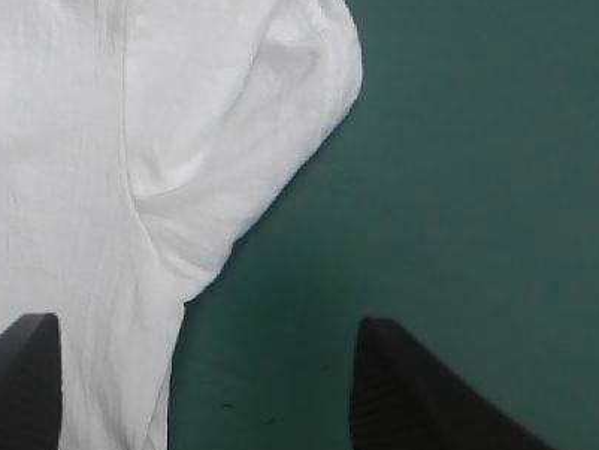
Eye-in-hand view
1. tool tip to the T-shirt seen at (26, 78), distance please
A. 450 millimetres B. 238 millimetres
B
